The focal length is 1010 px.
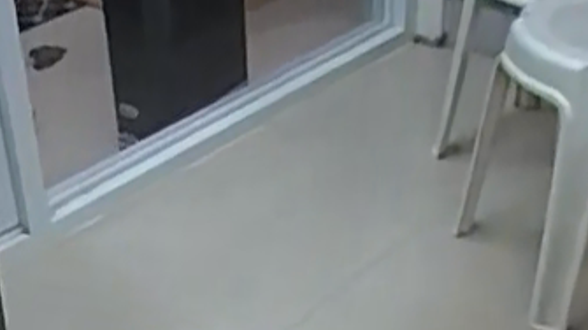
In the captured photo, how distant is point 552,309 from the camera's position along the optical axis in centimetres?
162.6

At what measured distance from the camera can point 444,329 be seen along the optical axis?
1.760 m

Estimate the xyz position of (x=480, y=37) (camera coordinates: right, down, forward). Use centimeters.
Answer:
(36.2, -24.8, 201.7)

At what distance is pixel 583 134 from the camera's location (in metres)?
1.487

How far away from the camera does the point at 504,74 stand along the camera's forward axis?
1653mm

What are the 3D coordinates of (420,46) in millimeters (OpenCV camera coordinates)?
(299, -281, 2447)

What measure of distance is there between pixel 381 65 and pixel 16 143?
89.0 centimetres

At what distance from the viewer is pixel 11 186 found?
183.3 centimetres

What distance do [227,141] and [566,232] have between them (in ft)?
2.799

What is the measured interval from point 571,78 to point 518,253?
308mm

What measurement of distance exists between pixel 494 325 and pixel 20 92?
92.8 centimetres

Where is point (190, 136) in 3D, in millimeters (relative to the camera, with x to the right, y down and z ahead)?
(-223, -62, 2160)

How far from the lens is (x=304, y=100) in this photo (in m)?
2.255

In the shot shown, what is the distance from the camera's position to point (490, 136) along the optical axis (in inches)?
71.98

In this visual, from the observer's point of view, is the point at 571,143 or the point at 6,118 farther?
the point at 6,118

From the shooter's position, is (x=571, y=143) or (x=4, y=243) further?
(x=4, y=243)

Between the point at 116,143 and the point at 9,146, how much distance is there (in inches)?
23.93

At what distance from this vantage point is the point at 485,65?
6.717ft

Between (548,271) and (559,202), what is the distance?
121mm

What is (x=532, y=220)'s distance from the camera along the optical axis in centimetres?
159.4
